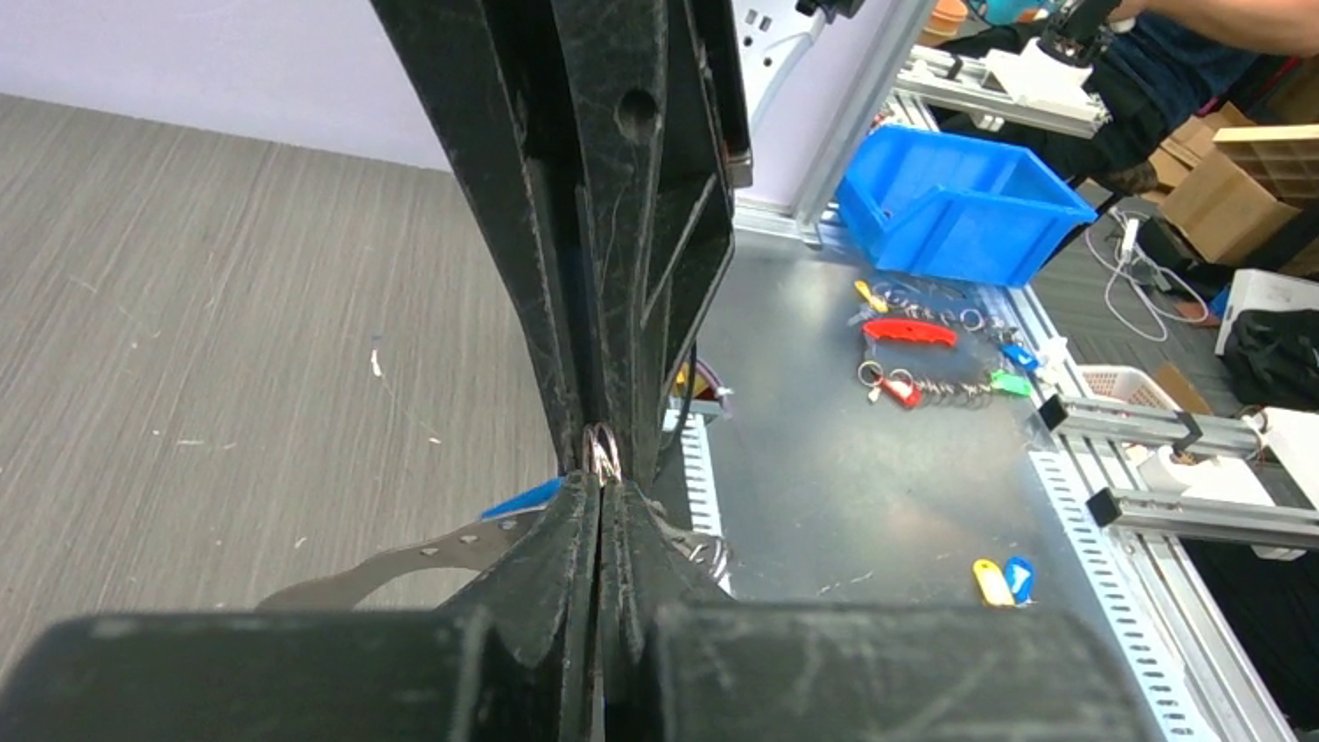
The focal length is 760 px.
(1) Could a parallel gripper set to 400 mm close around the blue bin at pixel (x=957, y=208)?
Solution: yep
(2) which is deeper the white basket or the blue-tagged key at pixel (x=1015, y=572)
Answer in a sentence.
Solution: As for the white basket and the blue-tagged key at pixel (x=1015, y=572), the farther away is the white basket.
